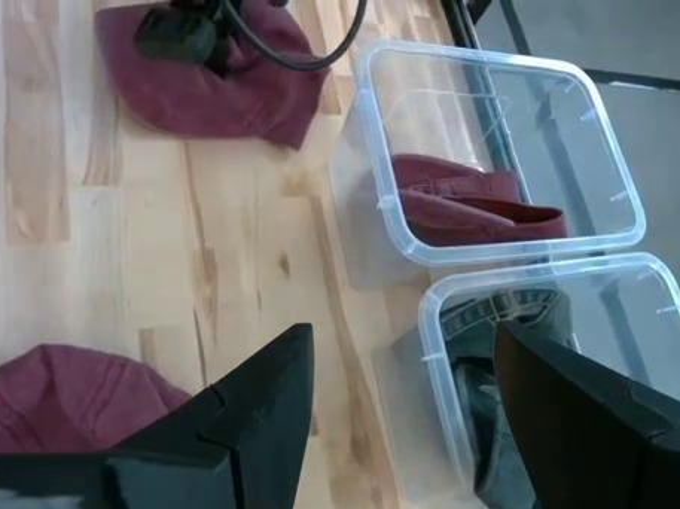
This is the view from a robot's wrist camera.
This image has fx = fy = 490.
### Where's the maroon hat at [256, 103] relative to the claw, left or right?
left

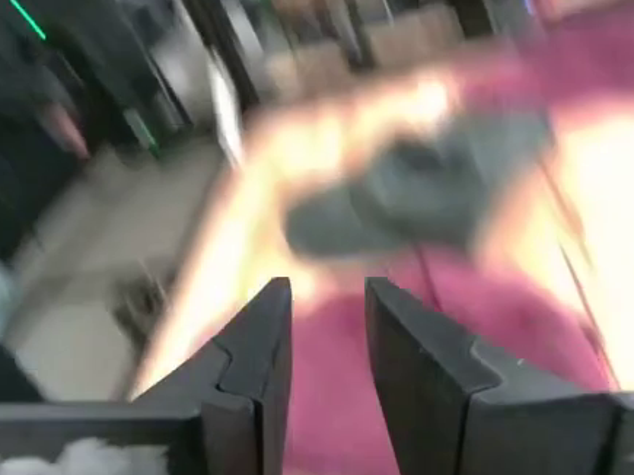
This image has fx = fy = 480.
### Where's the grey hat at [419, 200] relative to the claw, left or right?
right

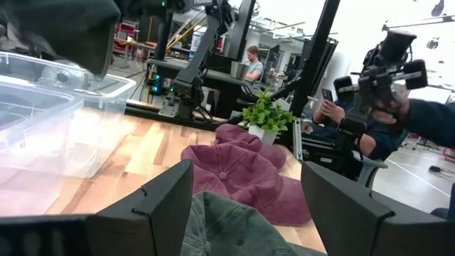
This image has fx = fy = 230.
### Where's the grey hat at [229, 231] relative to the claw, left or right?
left

